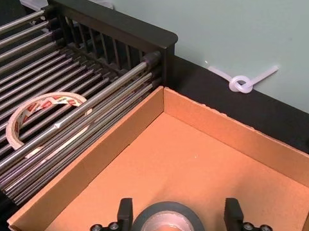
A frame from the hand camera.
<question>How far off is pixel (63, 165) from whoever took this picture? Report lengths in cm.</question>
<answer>23.0 centimetres</answer>
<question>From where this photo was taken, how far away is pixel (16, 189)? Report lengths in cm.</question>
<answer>20.2 centimetres</answer>
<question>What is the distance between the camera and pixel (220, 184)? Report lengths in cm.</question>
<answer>24.6 centimetres</answer>
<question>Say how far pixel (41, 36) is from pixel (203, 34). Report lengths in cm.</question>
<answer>23.0 centimetres</answer>
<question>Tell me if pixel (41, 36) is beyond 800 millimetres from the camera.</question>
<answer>no</answer>
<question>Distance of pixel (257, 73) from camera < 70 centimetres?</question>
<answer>yes</answer>
